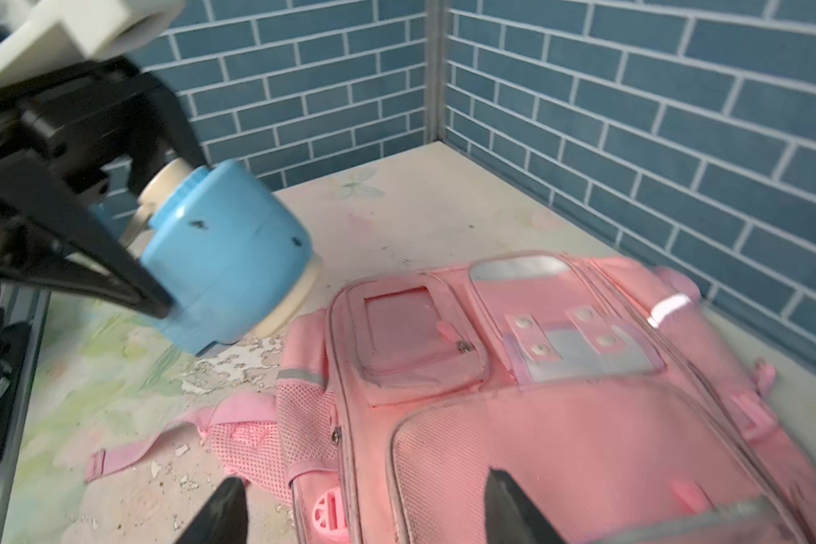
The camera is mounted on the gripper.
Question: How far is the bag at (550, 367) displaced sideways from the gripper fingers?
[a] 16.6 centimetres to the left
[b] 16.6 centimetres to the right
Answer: [b] 16.6 centimetres to the right

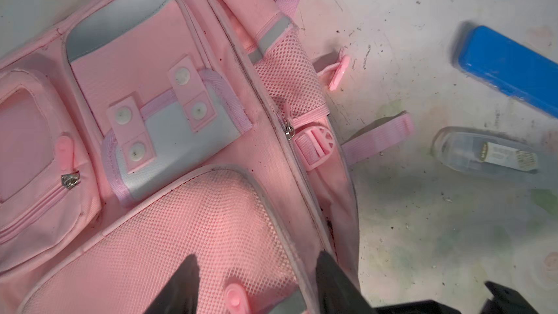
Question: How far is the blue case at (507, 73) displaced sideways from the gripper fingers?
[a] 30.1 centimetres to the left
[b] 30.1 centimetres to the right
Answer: [b] 30.1 centimetres to the right

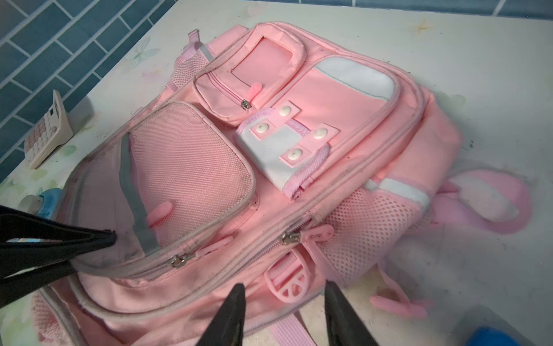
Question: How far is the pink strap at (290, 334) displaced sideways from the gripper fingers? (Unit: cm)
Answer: 1.0 centimetres to the right.

